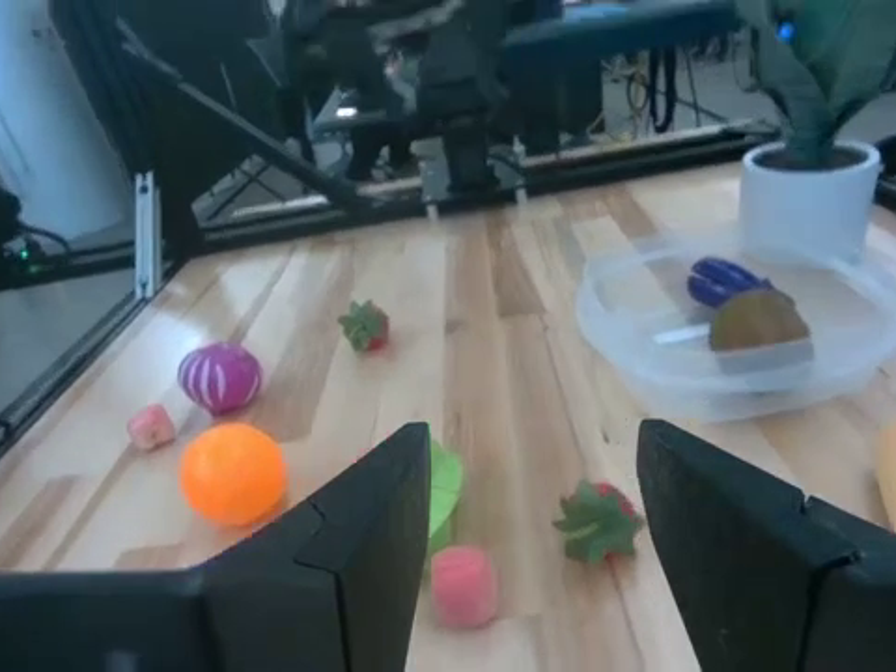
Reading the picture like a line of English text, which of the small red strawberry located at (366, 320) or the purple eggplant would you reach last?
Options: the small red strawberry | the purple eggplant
the purple eggplant
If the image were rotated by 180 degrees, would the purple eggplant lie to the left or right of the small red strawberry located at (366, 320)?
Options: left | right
left
